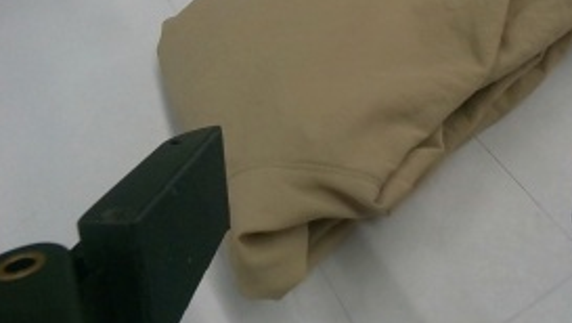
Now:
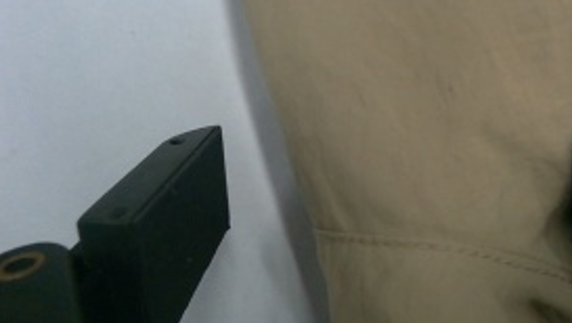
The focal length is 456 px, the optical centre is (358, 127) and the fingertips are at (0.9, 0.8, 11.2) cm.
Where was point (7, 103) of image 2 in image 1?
[29, 188]
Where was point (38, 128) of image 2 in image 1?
[49, 199]
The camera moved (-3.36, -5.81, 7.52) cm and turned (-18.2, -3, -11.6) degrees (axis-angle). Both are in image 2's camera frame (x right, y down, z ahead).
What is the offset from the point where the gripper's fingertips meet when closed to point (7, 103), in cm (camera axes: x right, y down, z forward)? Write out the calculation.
Same point in image 1: (29, 188)
Lens distortion: small
Corrected for the turn = (29, 188) rotated by (18.2, 3, 11.6) degrees = (64, -22)
Parallax in y = -22 - 103 = -125 px
Pixels from centre = -22 - 127 = -149 px
Depth = (focal length * move down - pixels from centre * move ahead) / parallax = (456 * (-5.81) - (-149) * 7.52) / (-125) = (-2649.36 - (-1120.48)) / (-125) = -1528.88 / (-125) = 12.2 cm
Right of the camera = (x - centre x) * depth / focal length = (7 - 358) * 12.2 / 456 = -9.4 cm
Down from the camera = (y - centre y) * depth / focal length = (103 - 127) * 12.2 / 456 = -0.6 cm
From the fingertips = (right, down, depth) - fingertips = (-9.4, -0.6, 12.2) - (0.9, 0.8, 11.2) = (-10.3, -1.4, 1.0) cm
Between the fingers? no
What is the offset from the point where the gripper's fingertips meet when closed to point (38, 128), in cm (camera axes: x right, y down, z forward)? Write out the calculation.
Same point in image 1: (49, 199)
Lens distortion: small
Corrected for the turn = (49, 199) rotated by (18.2, 3, 11.6) degrees = (83, -7)
Parallax in y = -7 - 128 = -135 px
Pixels from centre = -7 - 127 = -134 px
Depth = (focal length * move down - pixels from centre * move ahead) / parallax = (456 * (-5.81) - (-134) * 7.52) / (-135) = (-2649.36 - (-1007.68)) / (-135) = -1641.68 / (-135) = 12.2 cm
Right of the camera = (x - centre x) * depth / focal length = (38 - 358) * 12.2 / 456 = -8.6 cm
Down from the camera = (y - centre y) * depth / focal length = (128 - 127) * 12.2 / 456 = 0.0 cm
From the fingertips = (right, down, depth) - fingertips = (-8.6, 0.0, 12.2) - (0.9, 0.8, 11.2) = (-9.5, -0.8, 1.0) cm
Between the fingers? no
